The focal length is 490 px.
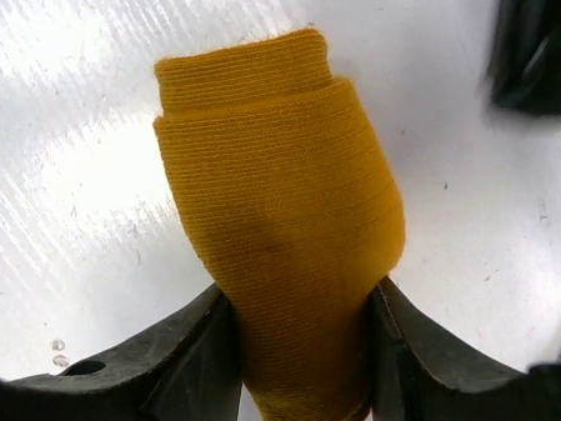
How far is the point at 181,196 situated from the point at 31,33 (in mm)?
80

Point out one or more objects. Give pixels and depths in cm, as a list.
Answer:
- tabletop (65, 84): 14.8 cm

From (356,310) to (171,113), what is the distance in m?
0.060

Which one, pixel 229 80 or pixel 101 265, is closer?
pixel 229 80

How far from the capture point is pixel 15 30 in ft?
0.480

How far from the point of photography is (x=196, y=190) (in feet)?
0.342

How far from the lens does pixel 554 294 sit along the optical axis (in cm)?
15.8

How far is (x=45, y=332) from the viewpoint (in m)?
0.157

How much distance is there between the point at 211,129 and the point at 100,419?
0.062 m

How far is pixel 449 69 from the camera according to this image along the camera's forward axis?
0.149 meters

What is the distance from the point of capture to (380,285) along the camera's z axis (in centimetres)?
12.1

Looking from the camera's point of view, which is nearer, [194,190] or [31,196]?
[194,190]

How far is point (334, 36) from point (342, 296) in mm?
80

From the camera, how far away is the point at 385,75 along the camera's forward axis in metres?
0.149

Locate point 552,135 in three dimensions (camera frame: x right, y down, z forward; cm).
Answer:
(8.8, -2.4, 15.1)

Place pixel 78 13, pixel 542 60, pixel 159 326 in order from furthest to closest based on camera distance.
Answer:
pixel 78 13 → pixel 159 326 → pixel 542 60

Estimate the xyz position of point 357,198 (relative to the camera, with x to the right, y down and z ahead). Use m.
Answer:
(0.017, -0.003, 0.108)

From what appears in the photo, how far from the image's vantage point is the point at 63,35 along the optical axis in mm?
147
